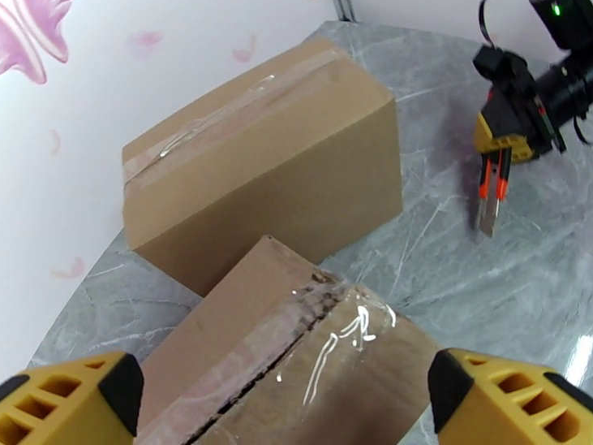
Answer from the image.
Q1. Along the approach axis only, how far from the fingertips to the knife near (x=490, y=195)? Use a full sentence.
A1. The gripper's remaining advance to be level with the knife near (x=490, y=195) is 214 mm.

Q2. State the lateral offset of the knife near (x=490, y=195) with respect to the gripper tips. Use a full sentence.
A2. Laterally, the knife near (x=490, y=195) lies away from the gripper tips by 206 mm right.

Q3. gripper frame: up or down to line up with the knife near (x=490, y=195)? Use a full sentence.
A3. For pointing at the knife near (x=490, y=195), the required vertical shift in gripper coordinates is down.

